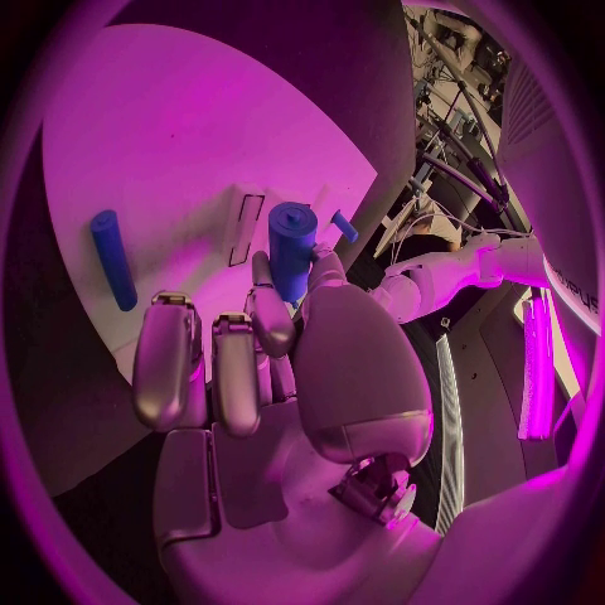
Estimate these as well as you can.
<question>Would the point at (281, 179) be more than 170 millimeters from the camera in this shot? Answer yes or no.</question>
<answer>No.</answer>
<question>Would the point at (440, 343) be more than 1000 millimeters from the camera in this shot? Answer yes or no.</question>
<answer>Yes.</answer>
<question>Would the point at (148, 257) be more than 140 millimeters from the camera in this shot? Answer yes or no.</question>
<answer>No.</answer>
<question>Would the point at (440, 373) be more than 4000 millimeters from the camera in this shot? Answer yes or no.</question>
<answer>No.</answer>
<question>Would the point at (437, 274) be more than 700 millimeters from the camera in this shot? Answer yes or no.</question>
<answer>No.</answer>
<question>Would the point at (219, 209) be more than 200 millimeters from the camera in this shot? Answer yes or no.</question>
<answer>No.</answer>
<question>Checking: how far is the point at (443, 315) from my camera right now? Tell me briefly.</question>
<answer>Around 2371 millimeters.</answer>
